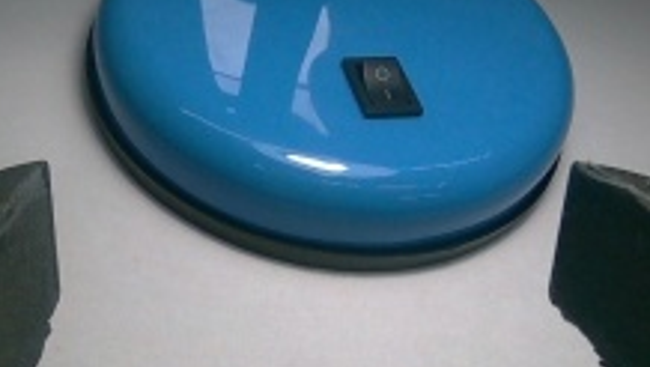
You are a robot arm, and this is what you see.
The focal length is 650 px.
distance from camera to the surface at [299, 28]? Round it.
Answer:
Maybe 7 inches.
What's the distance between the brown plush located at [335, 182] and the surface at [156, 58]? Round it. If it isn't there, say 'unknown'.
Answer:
unknown
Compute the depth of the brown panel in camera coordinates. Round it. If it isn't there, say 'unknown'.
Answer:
unknown
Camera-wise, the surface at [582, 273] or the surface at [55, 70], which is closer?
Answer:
The surface at [582, 273] is closest.
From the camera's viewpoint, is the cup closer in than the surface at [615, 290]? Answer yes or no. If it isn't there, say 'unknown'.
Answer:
unknown
